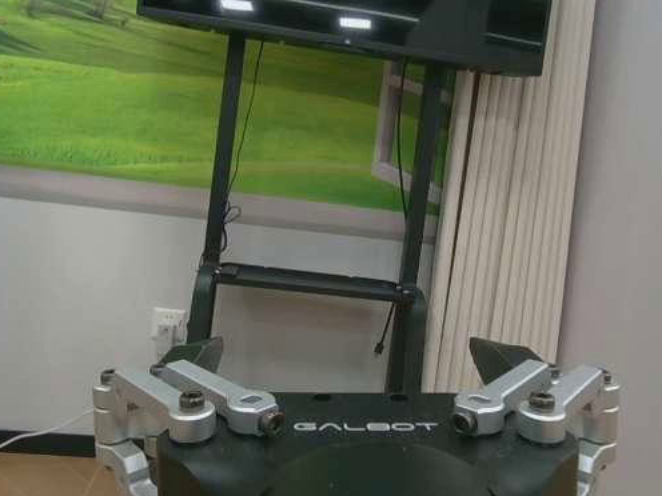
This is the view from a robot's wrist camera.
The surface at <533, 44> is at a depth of 1.2 meters.
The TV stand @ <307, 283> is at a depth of 1.2 meters.
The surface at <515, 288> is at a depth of 1.4 meters.
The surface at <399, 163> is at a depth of 1.5 meters.
